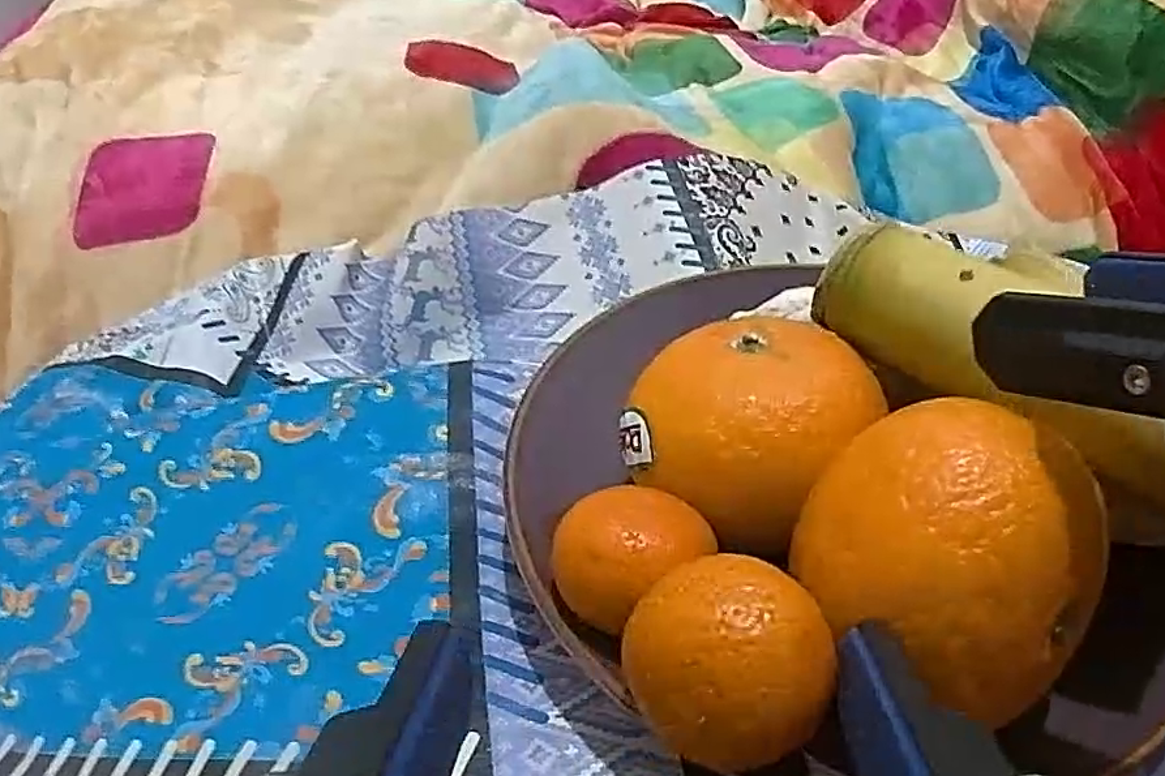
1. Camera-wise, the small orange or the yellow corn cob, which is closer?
It's the small orange.
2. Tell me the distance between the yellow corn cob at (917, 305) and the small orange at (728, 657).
My estimate is 94 millimeters.
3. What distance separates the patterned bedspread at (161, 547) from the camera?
Depth: 184 millimeters.
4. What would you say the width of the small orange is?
34 millimeters
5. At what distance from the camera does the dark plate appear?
Close to 187 millimeters.
